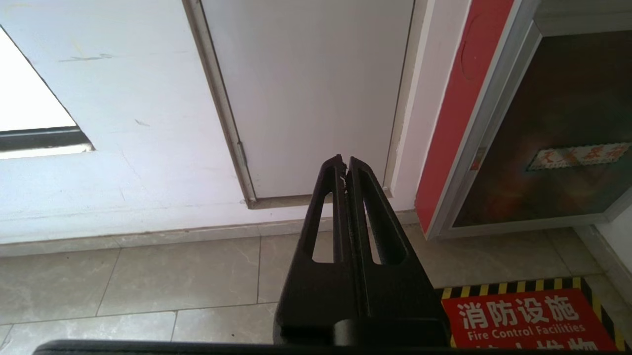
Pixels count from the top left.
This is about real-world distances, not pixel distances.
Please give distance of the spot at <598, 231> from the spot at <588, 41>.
95.8 cm
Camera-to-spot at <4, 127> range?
100.4 cm
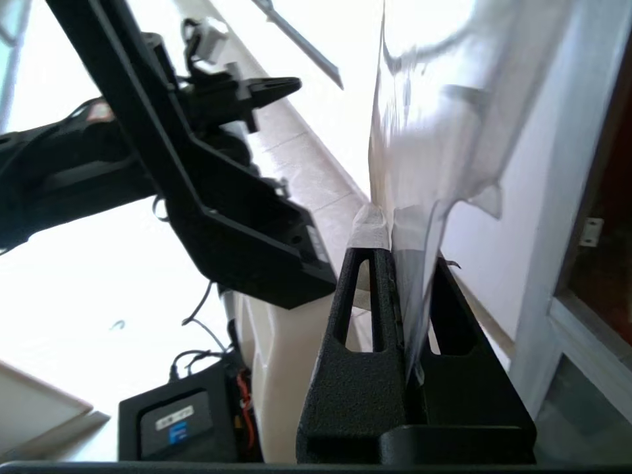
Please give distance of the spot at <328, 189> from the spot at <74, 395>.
133.1 cm
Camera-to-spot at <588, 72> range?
25.9 cm
